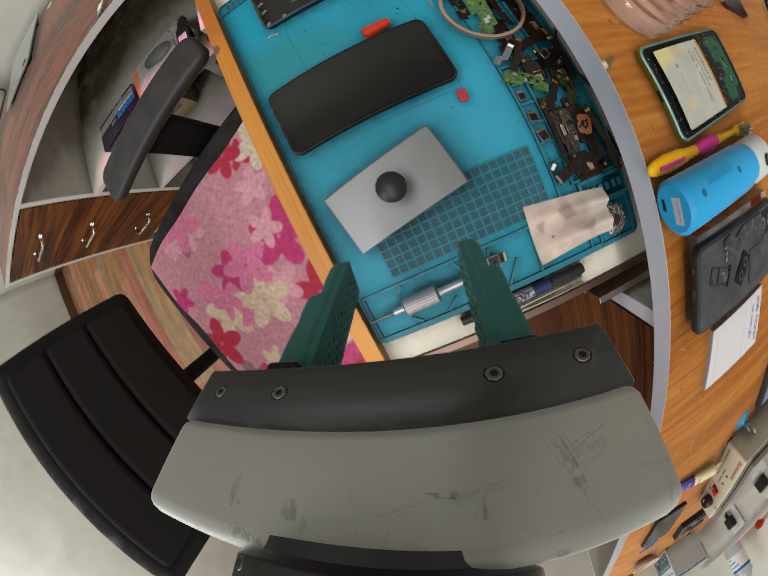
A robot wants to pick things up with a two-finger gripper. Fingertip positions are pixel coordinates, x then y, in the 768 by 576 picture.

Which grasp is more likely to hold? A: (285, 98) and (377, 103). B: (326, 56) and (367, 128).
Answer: B

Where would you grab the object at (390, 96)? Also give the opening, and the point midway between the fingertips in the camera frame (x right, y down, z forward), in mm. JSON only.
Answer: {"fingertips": [[339, 49], [381, 122]], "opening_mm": 90, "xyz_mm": [-22, -183, 217]}

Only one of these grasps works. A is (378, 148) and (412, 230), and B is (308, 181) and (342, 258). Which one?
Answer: A

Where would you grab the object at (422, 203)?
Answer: [[367, 153], [423, 228]]

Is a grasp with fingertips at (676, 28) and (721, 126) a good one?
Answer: Yes

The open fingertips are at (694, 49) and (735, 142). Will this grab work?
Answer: No

